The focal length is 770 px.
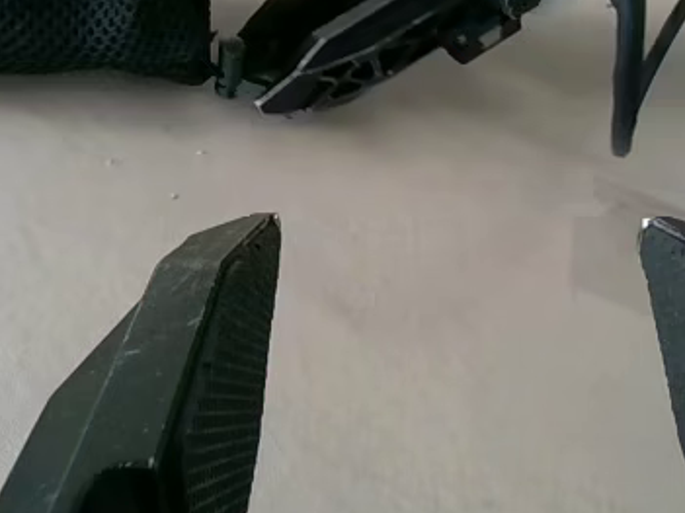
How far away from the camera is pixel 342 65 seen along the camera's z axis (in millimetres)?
231

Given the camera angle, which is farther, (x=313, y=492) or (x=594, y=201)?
(x=594, y=201)

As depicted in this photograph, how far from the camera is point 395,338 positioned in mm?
197

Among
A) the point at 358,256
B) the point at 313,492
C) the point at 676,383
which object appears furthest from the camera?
the point at 358,256

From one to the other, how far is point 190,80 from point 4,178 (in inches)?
2.51

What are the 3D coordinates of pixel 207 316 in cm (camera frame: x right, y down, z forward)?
(-1.2, 0.5, 7.3)

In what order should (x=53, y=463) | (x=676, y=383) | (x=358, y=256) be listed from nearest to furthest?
(x=53, y=463)
(x=676, y=383)
(x=358, y=256)

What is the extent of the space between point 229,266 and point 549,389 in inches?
5.42

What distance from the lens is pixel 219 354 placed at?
73 millimetres

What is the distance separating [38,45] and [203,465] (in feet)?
0.623

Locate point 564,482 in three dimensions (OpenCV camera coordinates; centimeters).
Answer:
(5.2, 5.3, 18.3)

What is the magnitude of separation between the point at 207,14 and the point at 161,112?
0.037 meters

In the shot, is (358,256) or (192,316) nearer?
(192,316)

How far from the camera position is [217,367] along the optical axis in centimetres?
7.2

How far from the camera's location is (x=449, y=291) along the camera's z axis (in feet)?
0.687

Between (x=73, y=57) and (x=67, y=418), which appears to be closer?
(x=67, y=418)

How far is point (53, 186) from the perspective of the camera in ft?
0.663

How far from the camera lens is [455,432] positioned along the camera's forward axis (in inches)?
7.26

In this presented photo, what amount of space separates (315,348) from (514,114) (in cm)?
12.1

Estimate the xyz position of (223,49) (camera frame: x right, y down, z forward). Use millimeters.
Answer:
(-36, -64, 234)

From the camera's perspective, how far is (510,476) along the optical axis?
0.181 m

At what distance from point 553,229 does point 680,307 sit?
145 mm

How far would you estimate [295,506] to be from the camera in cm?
16.6
